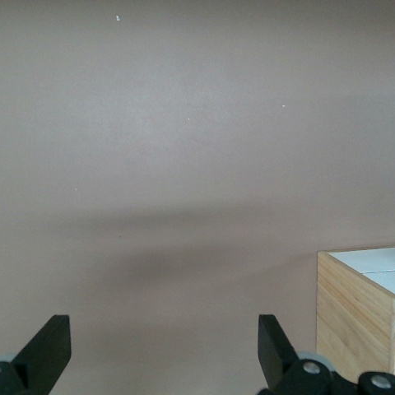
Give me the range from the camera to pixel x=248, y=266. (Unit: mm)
585 mm

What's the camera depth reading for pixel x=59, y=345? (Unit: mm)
136 mm

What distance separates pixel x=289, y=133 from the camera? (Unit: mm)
556 mm

